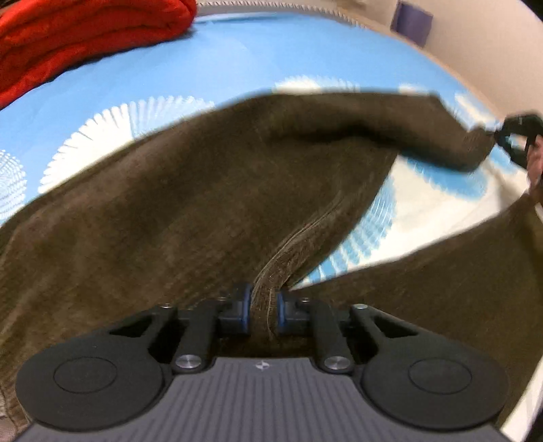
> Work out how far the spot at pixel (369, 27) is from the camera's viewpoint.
The depth is 32.3 inches.
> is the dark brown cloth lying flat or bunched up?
It's bunched up, with loose folds running through it.
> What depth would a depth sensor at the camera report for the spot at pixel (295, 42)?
19.9 inches or so.
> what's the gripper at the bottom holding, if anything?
It's pinching a fold of dark brown fabric between its fingertips.
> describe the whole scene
A large dark brown cloth is draped in folds over a blue-and-white patterned cover, with something red in the top left corner. Black gripper fingers come in from the bottom edge, and part of another dark gripper-like tool shows at the right edge.
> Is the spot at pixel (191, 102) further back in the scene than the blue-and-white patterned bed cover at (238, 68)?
nope
